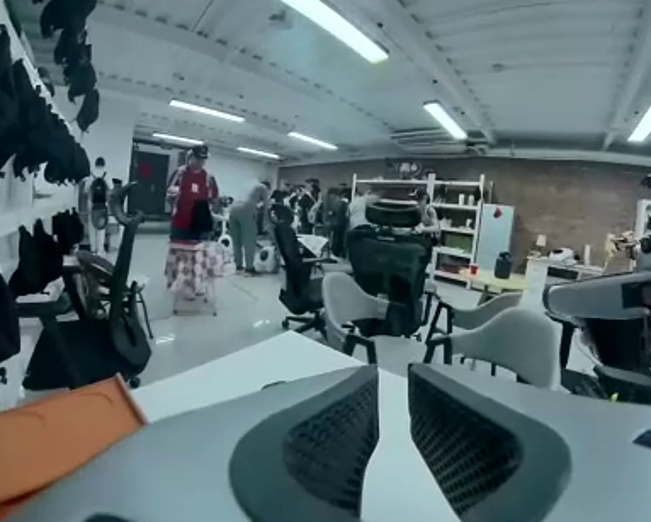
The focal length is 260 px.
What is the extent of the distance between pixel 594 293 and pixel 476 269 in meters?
1.995

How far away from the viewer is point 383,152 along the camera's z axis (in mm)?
5089

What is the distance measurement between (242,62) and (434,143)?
3.522 metres

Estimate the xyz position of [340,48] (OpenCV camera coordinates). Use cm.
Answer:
(4.8, -230.2, 230.6)

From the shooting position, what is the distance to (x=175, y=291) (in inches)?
93.94

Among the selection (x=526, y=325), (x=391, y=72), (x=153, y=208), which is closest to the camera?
(x=526, y=325)

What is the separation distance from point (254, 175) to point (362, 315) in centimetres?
519.8

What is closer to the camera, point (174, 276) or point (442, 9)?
point (442, 9)

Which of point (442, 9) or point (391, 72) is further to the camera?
point (391, 72)

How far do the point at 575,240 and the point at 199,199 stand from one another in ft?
17.790

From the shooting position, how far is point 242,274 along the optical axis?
394.7cm

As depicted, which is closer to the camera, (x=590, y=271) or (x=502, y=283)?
(x=502, y=283)

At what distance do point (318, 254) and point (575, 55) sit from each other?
3874 mm

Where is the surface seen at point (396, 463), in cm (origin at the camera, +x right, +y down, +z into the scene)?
(9.0, 30.8, 32.4)

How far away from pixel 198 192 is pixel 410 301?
2.352m

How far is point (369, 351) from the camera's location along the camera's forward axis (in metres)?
0.983

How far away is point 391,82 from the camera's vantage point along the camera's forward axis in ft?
9.285

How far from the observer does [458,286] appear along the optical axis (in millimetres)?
3986

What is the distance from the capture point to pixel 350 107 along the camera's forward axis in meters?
3.871

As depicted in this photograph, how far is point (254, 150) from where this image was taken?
5367 millimetres

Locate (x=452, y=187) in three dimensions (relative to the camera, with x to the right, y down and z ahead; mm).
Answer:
(2281, -1345, 4146)

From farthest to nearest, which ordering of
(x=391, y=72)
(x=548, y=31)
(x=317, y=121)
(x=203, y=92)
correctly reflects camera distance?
(x=317, y=121)
(x=203, y=92)
(x=391, y=72)
(x=548, y=31)

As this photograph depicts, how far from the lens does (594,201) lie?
2660 millimetres
